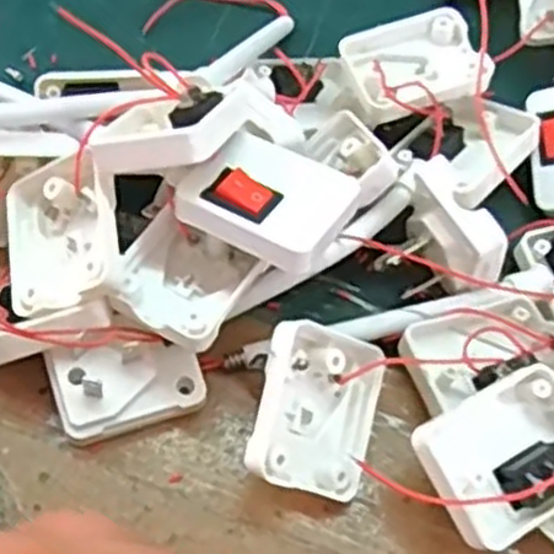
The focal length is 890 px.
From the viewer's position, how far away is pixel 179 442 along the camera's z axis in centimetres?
28.5

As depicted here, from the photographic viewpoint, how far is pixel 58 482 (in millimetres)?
275

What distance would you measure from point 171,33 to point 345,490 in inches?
8.42

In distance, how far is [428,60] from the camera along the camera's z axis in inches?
13.75

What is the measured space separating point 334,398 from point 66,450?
0.086 metres

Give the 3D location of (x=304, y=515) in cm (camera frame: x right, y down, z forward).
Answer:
(0.8, 7.3, 27.8)

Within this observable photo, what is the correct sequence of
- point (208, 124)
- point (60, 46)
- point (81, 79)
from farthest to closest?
point (60, 46) > point (81, 79) > point (208, 124)

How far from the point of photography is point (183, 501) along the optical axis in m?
0.276

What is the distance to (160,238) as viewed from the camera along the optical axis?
28.6 cm

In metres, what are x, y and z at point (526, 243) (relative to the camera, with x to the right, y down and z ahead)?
(0.085, -0.012, 0.323)

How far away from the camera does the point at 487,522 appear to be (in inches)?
10.13

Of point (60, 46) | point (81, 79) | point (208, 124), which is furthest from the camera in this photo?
point (60, 46)

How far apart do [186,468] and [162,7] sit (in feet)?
0.677

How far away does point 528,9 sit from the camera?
1.231 feet

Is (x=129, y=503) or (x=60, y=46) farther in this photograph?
(x=60, y=46)

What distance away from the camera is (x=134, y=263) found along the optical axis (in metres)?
0.278

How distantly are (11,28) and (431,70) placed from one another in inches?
7.11

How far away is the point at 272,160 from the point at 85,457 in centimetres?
11.1

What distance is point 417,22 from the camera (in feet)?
1.161

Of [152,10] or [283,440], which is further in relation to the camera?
[152,10]

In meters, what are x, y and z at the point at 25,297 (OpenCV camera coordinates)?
(-0.078, 0.006, 0.268)

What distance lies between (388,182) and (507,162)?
0.053 metres
